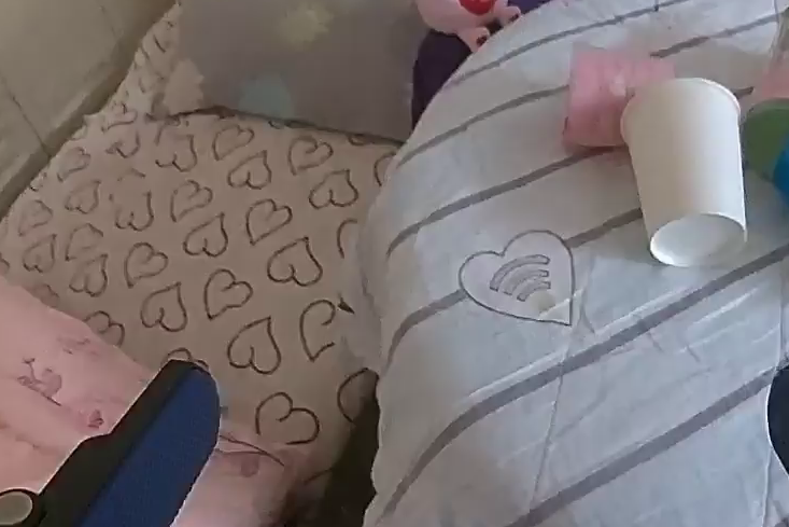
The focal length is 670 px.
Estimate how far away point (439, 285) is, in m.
0.371
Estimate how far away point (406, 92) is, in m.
1.083
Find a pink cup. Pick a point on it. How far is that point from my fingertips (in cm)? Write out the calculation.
Where the fingertips would meet: pixel (487, 347), depth ≈ 13.1 cm
Pink cup: pixel (602, 75), depth ≈ 40.2 cm
Ahead = object depth - fingertip depth = 40.2 - 13.1 = 27.1 cm
Right of the fingertips ≈ 7.0 cm
Down from the fingertips ≈ -9.5 cm
Total distance = √(ahead² + right² + down²) = √(27.1² + 7.0² + (-9.5)²) = 29.6 cm
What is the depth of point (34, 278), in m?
1.001
